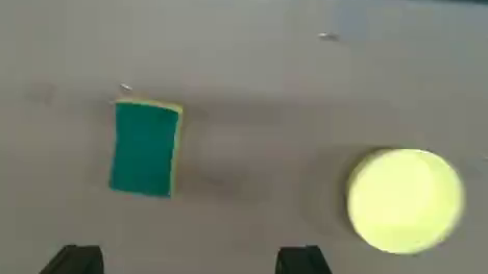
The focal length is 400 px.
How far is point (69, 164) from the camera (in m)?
0.465
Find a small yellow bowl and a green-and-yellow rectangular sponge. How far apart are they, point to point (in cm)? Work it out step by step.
Small yellow bowl: pixel (405, 192), depth ≈ 45.2 cm
Green-and-yellow rectangular sponge: pixel (147, 123), depth ≈ 42.5 cm
Difference across the image ≈ 29.5 cm
Depth difference = 45.2 - 42.5 = 2.7 cm
Distance = √(difference across the image² + depth difference²) = √(29.5² + 2.7²) = 29.6 cm
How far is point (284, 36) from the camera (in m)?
0.432
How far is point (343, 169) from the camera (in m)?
0.465
